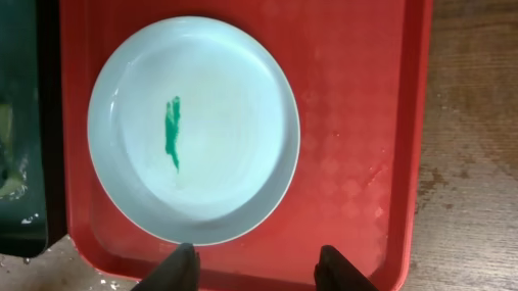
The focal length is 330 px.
Q: how far the tray at (333, 11) from gripper fingers
Measure in centimeters. A rough figure will do. Say it as you would aloud.
A: Twenty-two centimetres
